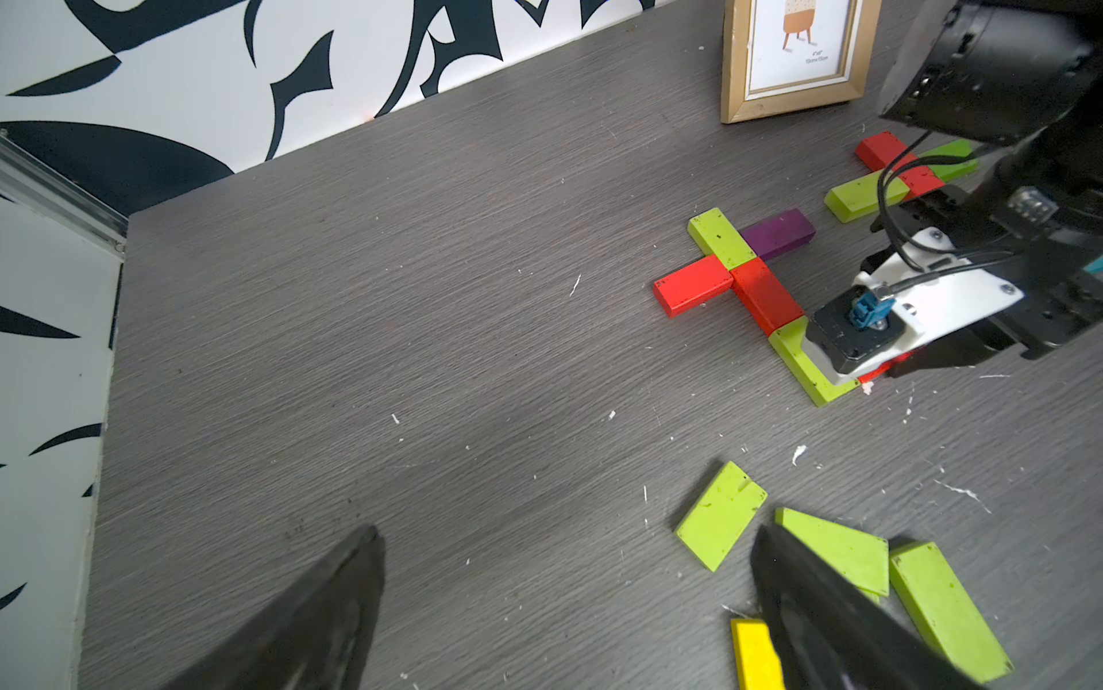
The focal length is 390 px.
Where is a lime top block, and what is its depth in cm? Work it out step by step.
Pixel: (718, 240)
Opposite edges: (698, 215), (740, 265)
Span in the image = sqrt((740 - 698)^2 + (265 - 215)^2) = 65 px
True span: about 5.8 cm
Depth = focal length * true span / span in the image = 390 * 5.8 / 65 = 34.8 cm
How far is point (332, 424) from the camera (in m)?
0.322
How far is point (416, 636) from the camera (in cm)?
25.1
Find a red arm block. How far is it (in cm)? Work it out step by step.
Pixel: (691, 291)
Opposite edges: (659, 302), (726, 269)
Span in the image = sqrt((726 - 659)^2 + (302 - 269)^2) = 75 px
True span: about 6.3 cm
Depth = focal length * true span / span in the image = 390 * 6.3 / 75 = 32.8 cm
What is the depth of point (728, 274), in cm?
32.2
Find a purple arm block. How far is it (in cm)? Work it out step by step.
Pixel: (779, 233)
Opposite edges: (750, 247), (809, 222)
Span in the image = sqrt((809 - 750)^2 + (247 - 222)^2) = 64 px
True span: about 5.6 cm
Depth = focal length * true span / span in the image = 390 * 5.6 / 64 = 34.1 cm
